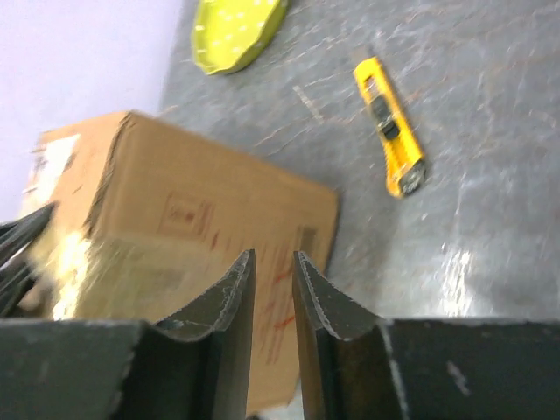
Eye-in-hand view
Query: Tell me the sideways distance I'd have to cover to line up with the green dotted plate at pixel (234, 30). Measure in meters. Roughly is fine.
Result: 0.06 meters left to line up with the green dotted plate at pixel (234, 30).
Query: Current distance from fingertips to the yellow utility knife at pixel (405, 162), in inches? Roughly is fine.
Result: Looks like 6 inches.
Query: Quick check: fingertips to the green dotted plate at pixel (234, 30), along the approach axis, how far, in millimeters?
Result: Close to 405 millimeters.
